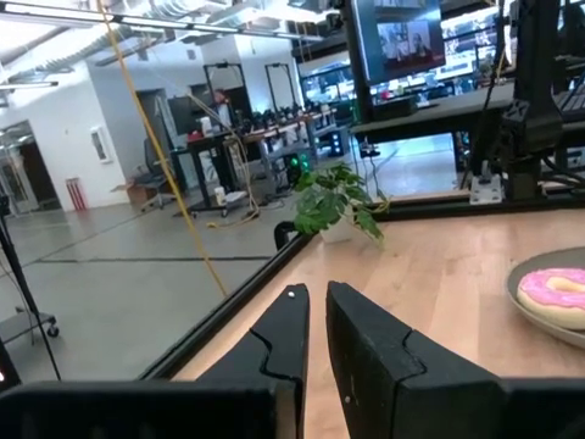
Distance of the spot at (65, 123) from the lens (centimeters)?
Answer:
540.5 centimeters.
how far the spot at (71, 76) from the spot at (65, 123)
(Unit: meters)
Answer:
0.656 meters.
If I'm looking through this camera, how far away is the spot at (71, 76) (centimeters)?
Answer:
522.6 centimeters.
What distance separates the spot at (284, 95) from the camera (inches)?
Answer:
208.2 inches.
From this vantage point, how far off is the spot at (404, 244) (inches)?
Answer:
25.5 inches.
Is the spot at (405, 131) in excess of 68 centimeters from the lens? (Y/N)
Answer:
Y.
